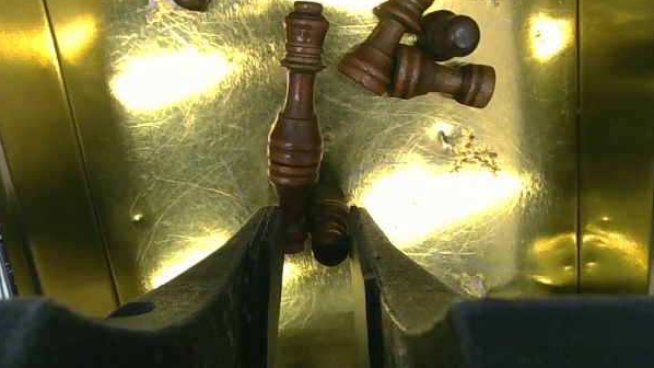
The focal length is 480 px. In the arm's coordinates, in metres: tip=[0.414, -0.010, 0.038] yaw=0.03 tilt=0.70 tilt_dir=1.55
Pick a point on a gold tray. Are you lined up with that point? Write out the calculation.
Gold tray: pixel (125, 87)
Going straight down, the gripper lands at: (315, 214)
Error right in the picture: about -0.061 m
Error up in the picture: about 0.040 m
Picture right, in the arm's axes = (cos(yaw), sin(yaw)) = (cos(0.03), sin(0.03)) = (1.000, 0.030)
Picture up, in the arm's axes = (-sin(yaw), cos(yaw)) = (-0.030, 1.000)
Move = error right * picture right + error up * picture up = -0.061 * (1.000, 0.030) + 0.040 * (-0.030, 1.000) = (-0.062, 0.038) m
Target = tip + move = (0.414, -0.010) + (-0.062, 0.038) = (0.352, 0.028) m
Distance to move = sqrt((-0.062)^2 + 0.038^2) = 0.073 m
Lined up (within 0.02 m)? 0.073 >= 0.02, so no
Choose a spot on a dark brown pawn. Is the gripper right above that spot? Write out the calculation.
Dark brown pawn: pixel (365, 65)
Going straight down, the gripper lands at: (315, 214)
Error right in the picture: about 0.016 m
Error up in the picture: about 0.047 m
Picture right, in the arm's axes = (cos(yaw), sin(yaw)) = (cos(0.03), sin(0.03)) = (1.000, 0.030)
Picture up, in the arm's axes = (-sin(yaw), cos(yaw)) = (-0.030, 1.000)
Move = error right * picture right + error up * picture up = 0.016 * (1.000, 0.030) + 0.047 * (-0.030, 1.000) = (0.015, 0.047) m
Target = tip + move = (0.414, -0.010) + (0.015, 0.047) = (0.429, 0.037) m
Distance to move = sqrt(0.015^2 + 0.047^2) = 0.049 m
Lined up (within 0.02 m)? 0.049 >= 0.02, so no
